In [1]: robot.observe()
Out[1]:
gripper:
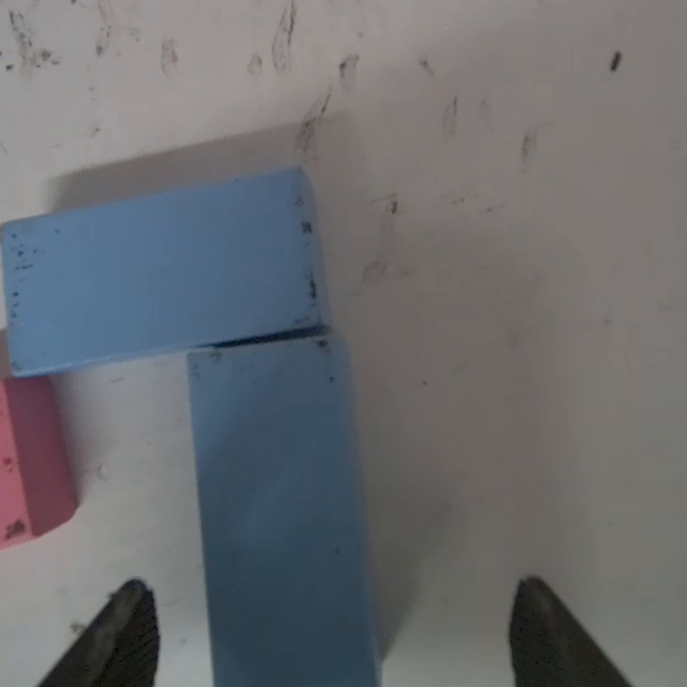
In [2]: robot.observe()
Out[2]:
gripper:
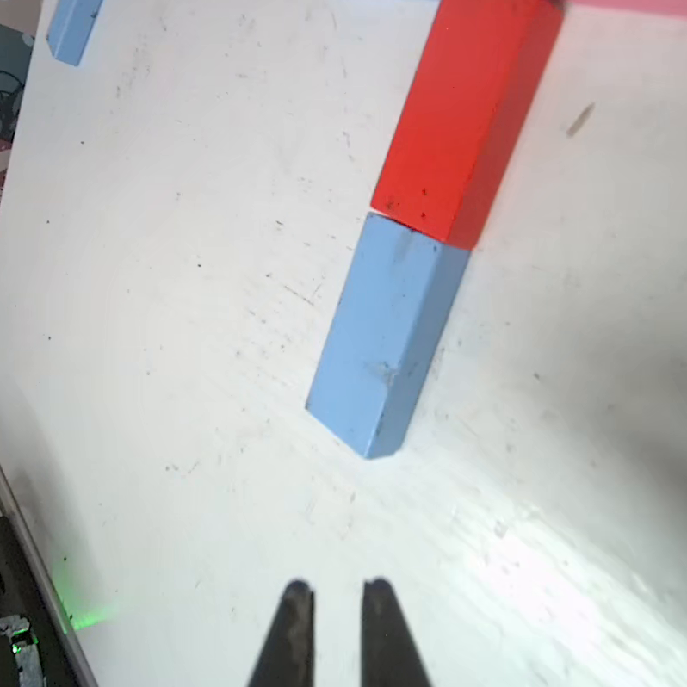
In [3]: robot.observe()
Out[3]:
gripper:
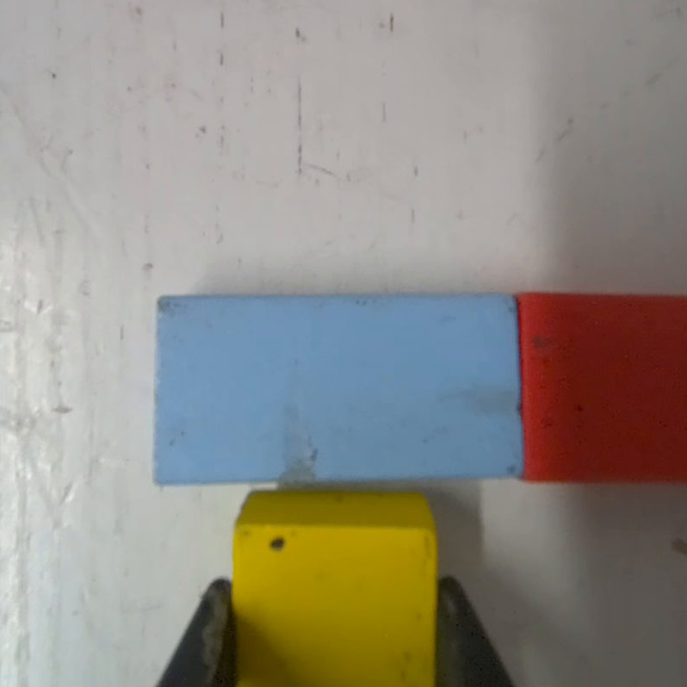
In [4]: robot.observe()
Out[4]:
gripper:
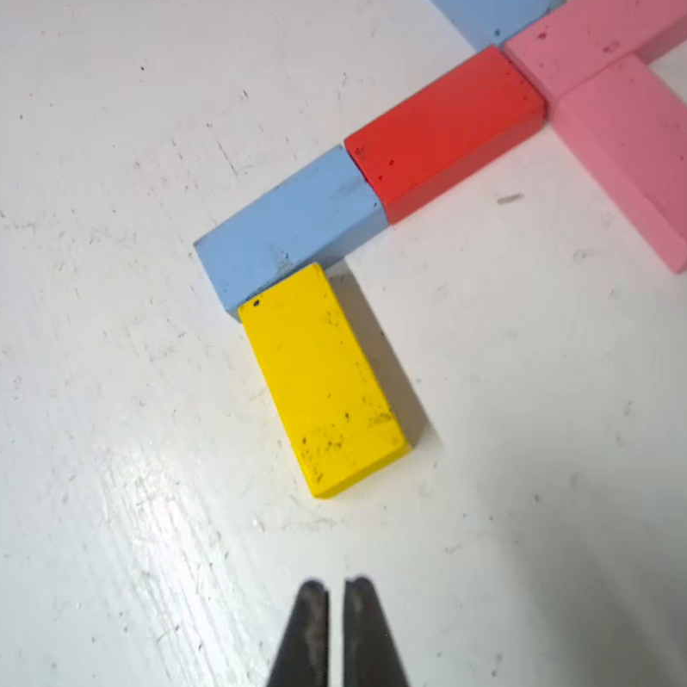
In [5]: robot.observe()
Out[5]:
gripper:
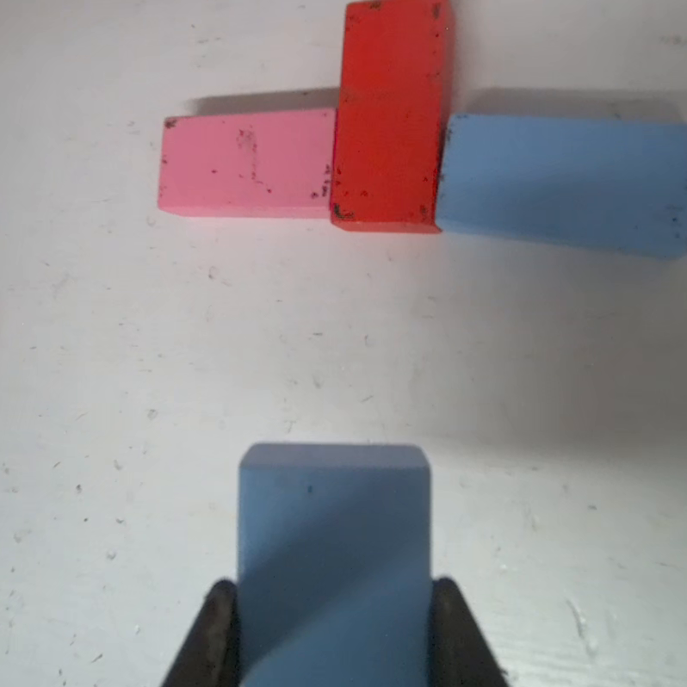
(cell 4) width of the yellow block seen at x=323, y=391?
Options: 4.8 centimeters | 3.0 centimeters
3.0 centimeters
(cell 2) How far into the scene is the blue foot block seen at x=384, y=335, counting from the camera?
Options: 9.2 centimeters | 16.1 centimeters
16.1 centimeters
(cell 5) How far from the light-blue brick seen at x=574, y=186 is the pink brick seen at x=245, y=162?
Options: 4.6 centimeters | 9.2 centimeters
9.2 centimeters
